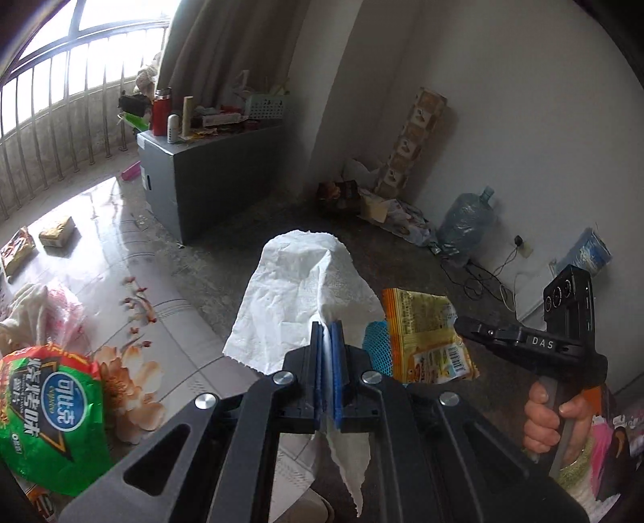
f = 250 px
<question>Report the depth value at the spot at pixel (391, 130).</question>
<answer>133.2cm.</answer>
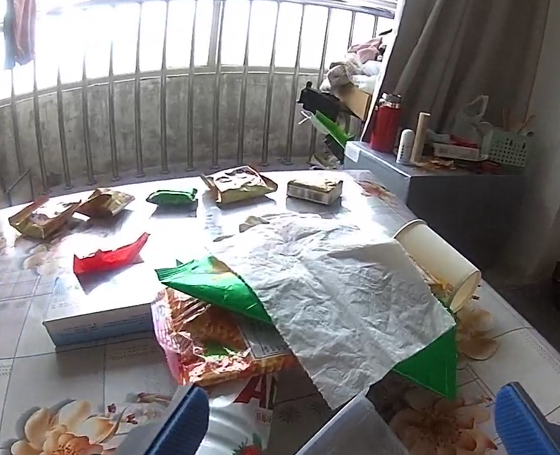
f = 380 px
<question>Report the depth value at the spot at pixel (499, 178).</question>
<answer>108.3cm.</answer>
